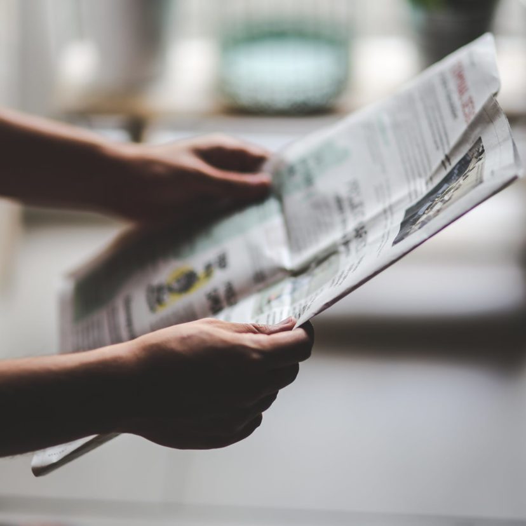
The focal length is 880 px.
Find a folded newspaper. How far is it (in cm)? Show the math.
Location: (306, 221)
Opposite edges: (32, 465), (500, 110)
Span in pixels = √((500 − 32)² + (465 − 110)²) = 587 px
Actual span ≈ 36.0 cm
Depth = focal length × actual span / span in pixels = 880 × 36.0 / 587 = 54.0 cm
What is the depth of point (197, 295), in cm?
55.5
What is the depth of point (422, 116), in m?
0.52
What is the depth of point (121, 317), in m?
0.58
